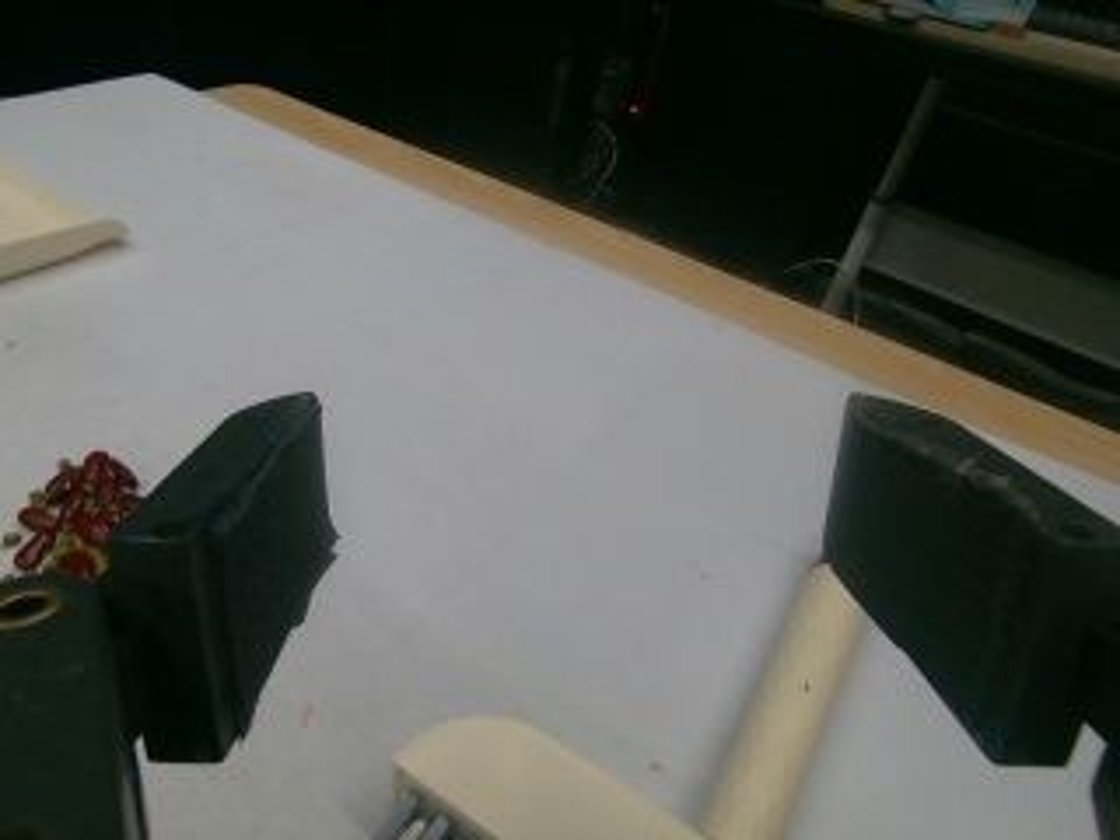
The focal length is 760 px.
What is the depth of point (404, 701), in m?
0.226
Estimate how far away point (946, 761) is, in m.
0.237
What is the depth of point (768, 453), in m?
0.345
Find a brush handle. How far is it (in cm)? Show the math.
Location: (757, 785)
Edges: (757, 697), (821, 724)
Apparent size = sqrt((821 - 757)^2 + (724 - 697)^2) = 69 px
Real size: about 2.1 cm
Distance from the camera = focal length * real size / apparent size = 760 * 2.1 / 69 = 23.1 cm
